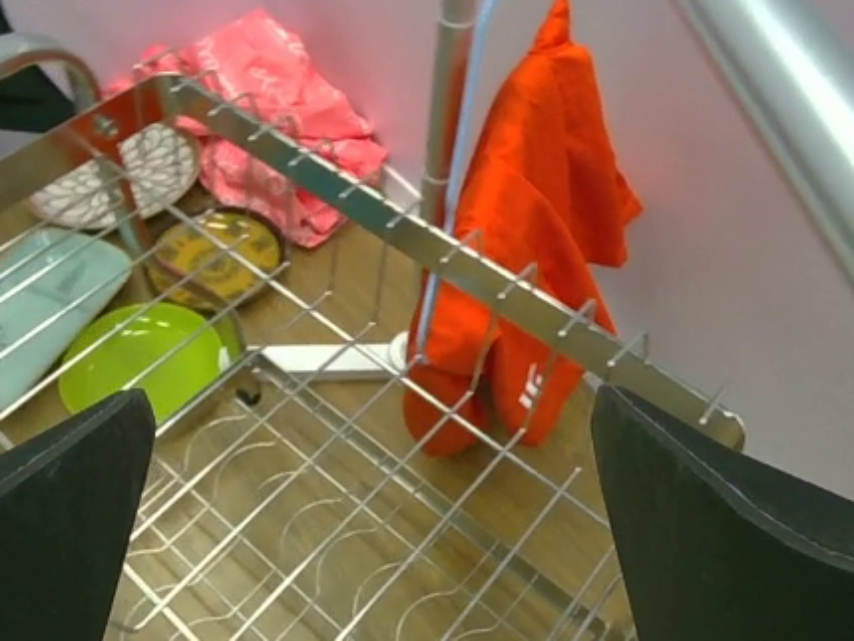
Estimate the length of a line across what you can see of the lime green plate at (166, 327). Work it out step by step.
True size ≈ 15.1 cm
Edge pixels: (68, 351), (222, 368)
Apparent size = √((222 - 68)² + (368 - 351)²) = 155 px
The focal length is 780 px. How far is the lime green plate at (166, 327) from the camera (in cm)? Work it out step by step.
Distance from the camera = focal length × true size / apparent size = 780 × 15.1 / 155 = 76.0 cm
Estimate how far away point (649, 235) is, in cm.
65.6
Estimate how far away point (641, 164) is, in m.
0.626
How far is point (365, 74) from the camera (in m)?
0.908
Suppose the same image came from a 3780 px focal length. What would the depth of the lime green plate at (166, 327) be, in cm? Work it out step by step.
Distance from the camera = focal length × true size / apparent size = 3780 × 15.1 / 155 = 368.2 cm
